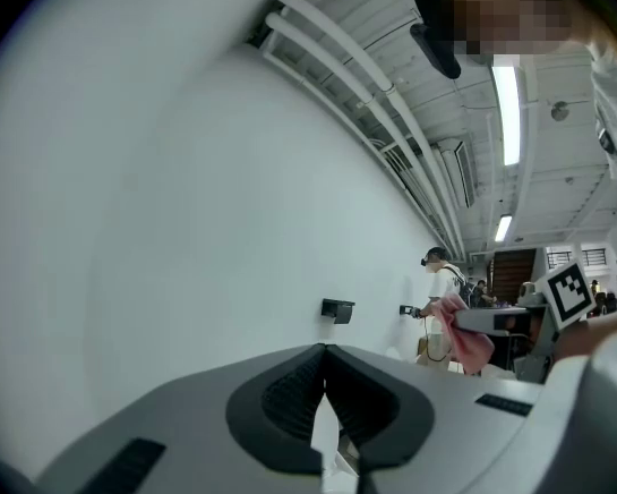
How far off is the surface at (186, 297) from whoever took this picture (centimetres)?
Approx. 54.9 cm.

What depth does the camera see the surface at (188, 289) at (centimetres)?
Approx. 55.9 cm.

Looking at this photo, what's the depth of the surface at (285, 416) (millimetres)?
Approx. 55 mm.

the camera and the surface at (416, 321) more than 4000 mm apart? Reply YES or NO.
NO.

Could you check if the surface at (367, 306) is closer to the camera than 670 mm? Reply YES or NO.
NO.

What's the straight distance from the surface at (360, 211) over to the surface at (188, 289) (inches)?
Approx. 47.1 in.

